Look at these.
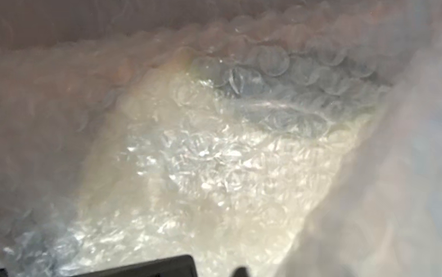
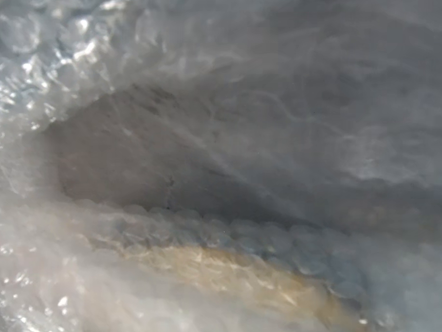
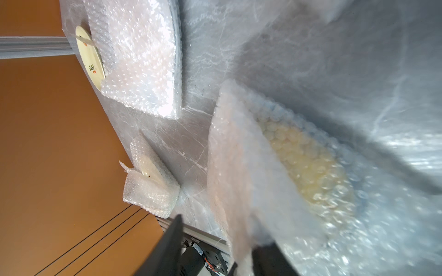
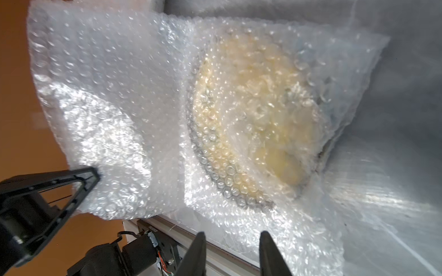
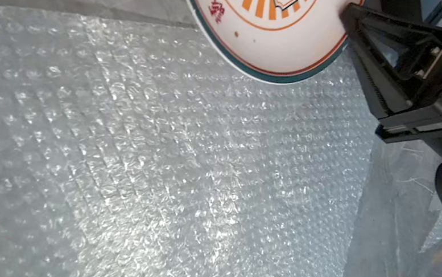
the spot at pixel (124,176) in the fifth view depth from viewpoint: 9.1 in
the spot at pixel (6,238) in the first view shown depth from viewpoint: 8.1 in
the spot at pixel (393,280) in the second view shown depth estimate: 4.9 in
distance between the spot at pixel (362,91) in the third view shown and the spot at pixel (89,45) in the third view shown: 21.2 in
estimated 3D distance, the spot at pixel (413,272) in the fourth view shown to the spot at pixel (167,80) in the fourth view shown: 9.6 in
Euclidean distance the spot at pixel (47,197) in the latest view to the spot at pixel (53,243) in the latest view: 1.1 in
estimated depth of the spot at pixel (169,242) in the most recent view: 10.6 in
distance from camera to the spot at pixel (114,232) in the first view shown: 7.5 in
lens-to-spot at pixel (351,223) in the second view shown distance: 4.7 in
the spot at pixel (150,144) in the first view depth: 6.6 in
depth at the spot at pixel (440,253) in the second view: 4.7 in
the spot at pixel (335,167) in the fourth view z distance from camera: 5.4 in
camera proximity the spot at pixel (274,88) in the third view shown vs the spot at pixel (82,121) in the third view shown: the spot at pixel (274,88) in the third view shown
